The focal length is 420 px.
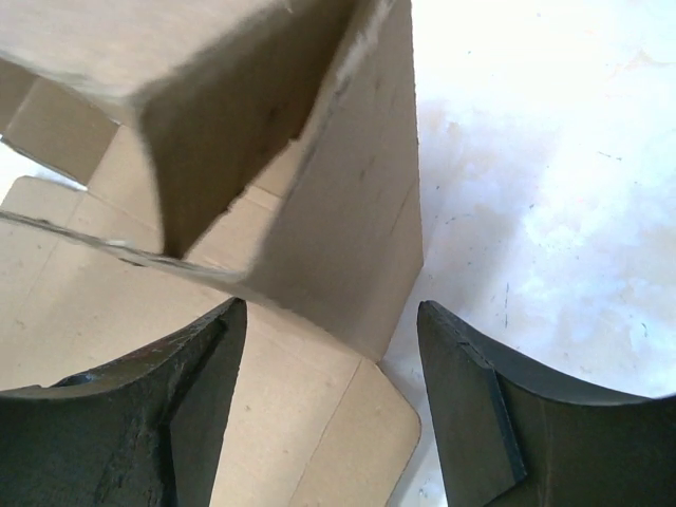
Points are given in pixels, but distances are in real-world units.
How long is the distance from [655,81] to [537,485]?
9.99 inches

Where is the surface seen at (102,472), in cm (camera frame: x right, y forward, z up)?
(-3.5, 6.2, -3.3)

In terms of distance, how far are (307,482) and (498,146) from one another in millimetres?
223

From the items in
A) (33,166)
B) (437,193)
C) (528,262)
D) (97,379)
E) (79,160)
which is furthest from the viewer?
(33,166)

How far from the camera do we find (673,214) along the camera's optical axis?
0.696 ft

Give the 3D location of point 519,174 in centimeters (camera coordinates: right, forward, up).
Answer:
(10.4, 23.7, 4.7)

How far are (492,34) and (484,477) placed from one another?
0.860 feet

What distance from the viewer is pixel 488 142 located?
0.245 meters

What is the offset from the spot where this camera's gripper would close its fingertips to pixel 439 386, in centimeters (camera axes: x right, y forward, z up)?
(3.3, -3.0, -1.7)

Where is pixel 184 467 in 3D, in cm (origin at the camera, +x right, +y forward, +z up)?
(-3.4, 9.0, -4.6)

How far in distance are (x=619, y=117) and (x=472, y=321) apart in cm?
14.0

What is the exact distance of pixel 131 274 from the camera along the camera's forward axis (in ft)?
0.949

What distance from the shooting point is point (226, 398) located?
125 millimetres

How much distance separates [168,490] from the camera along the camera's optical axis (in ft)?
0.271

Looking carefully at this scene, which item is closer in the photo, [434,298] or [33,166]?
[434,298]

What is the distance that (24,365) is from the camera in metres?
0.295

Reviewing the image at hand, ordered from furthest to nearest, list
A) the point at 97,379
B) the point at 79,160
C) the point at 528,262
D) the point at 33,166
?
the point at 33,166 > the point at 79,160 > the point at 528,262 > the point at 97,379

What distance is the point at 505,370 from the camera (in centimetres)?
8.4

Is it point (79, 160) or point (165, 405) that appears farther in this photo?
point (79, 160)

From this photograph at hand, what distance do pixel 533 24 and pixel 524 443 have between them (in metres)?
0.268

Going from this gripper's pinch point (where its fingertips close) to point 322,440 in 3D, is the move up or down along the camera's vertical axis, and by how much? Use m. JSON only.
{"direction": "down", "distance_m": 0.085}

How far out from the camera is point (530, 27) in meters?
0.252

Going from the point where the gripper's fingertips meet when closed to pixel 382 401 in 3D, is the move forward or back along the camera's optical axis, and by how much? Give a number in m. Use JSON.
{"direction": "forward", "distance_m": 0.083}

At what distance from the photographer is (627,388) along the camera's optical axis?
20.3cm

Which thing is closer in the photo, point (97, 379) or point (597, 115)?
point (97, 379)

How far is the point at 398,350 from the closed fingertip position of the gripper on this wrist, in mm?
100

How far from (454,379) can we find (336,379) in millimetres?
145
